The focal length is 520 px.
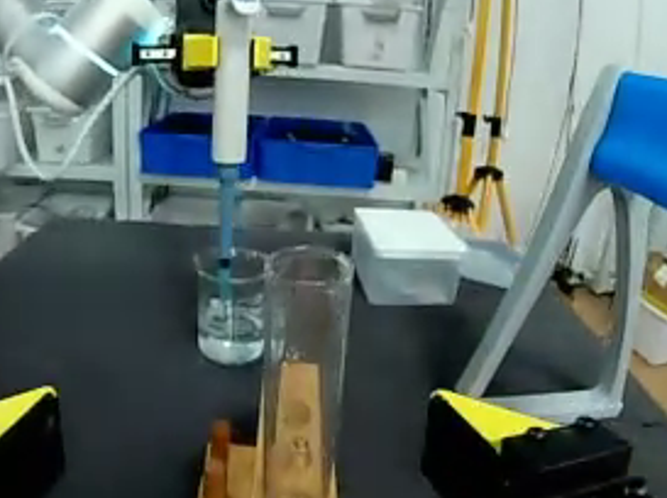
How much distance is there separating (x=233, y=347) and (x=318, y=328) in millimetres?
311

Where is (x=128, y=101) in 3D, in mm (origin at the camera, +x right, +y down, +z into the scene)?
(-728, -532, 1692)

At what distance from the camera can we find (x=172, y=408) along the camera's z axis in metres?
0.36

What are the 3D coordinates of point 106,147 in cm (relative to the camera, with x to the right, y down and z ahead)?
(-90.2, -40.5, 189.3)

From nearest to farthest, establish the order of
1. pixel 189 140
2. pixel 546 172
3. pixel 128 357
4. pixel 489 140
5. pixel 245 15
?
pixel 245 15 → pixel 128 357 → pixel 189 140 → pixel 489 140 → pixel 546 172

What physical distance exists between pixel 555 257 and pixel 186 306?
348 millimetres

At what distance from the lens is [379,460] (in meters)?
0.33

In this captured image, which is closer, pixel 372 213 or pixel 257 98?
pixel 372 213

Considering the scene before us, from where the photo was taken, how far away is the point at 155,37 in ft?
1.76

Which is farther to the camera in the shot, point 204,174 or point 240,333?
point 204,174

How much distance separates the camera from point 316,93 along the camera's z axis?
2253 millimetres

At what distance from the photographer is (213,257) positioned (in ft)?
1.39

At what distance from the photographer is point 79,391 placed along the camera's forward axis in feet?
1.16

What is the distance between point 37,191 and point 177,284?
74.24 inches

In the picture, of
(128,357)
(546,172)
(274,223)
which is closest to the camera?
(128,357)

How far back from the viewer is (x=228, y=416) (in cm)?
36.0

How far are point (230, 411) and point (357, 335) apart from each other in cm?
16.1

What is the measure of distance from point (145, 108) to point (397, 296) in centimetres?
162.9

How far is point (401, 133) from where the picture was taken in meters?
2.33

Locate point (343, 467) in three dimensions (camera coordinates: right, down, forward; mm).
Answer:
(11, 145, 323)

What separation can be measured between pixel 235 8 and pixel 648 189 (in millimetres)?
273

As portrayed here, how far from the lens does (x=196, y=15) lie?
1.369 feet

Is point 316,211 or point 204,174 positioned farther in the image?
point 316,211
